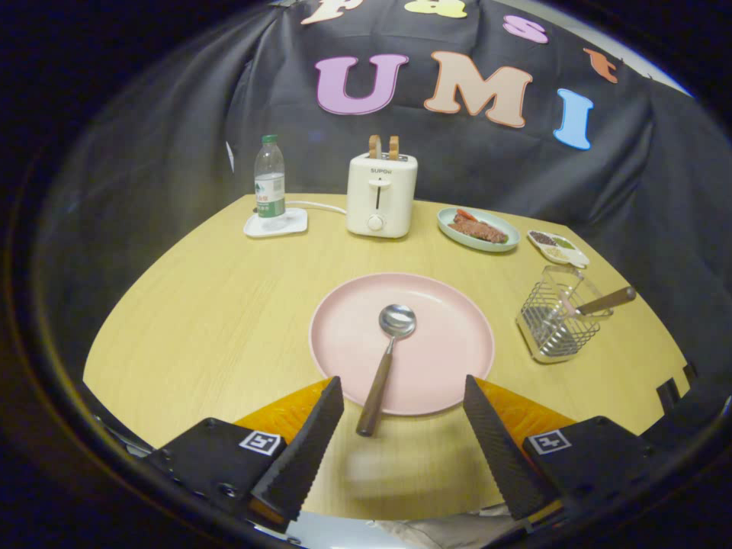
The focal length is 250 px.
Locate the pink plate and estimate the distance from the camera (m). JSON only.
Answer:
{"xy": [444, 358], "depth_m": 0.246}

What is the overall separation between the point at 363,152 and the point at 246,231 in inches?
19.45

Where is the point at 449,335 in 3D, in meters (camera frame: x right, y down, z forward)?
(0.096, 0.083, 0.273)

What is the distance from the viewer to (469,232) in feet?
1.574

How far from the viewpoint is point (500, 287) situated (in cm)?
37.5

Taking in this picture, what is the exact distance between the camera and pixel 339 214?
584 mm

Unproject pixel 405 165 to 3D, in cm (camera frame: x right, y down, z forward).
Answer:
(6.0, -21.8, 39.1)

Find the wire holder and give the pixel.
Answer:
[557,328]

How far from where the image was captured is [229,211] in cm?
61.2

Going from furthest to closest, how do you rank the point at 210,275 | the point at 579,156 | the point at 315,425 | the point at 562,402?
the point at 579,156 → the point at 210,275 → the point at 562,402 → the point at 315,425

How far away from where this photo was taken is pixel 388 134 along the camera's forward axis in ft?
2.252

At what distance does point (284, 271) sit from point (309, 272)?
0.042 m

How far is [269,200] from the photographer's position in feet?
1.483

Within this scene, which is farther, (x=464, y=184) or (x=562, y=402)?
(x=464, y=184)

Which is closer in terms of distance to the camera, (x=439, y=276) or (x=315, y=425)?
(x=315, y=425)

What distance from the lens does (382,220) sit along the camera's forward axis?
444 mm

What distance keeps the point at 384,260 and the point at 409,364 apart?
0.226 m

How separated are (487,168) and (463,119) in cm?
21.5

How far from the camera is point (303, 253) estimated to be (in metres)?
0.429
